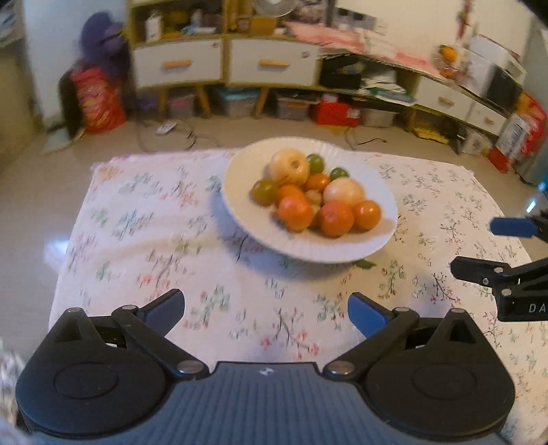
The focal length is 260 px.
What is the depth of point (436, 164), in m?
0.45
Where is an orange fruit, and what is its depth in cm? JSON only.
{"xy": [335, 215], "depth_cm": 25.2}
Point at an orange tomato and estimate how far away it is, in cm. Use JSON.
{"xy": [368, 214], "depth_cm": 25.3}
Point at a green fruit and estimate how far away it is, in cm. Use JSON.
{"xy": [316, 163], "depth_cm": 31.9}
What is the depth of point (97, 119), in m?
0.92
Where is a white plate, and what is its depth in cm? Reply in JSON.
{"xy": [246, 167], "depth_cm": 30.7}
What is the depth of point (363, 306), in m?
0.12
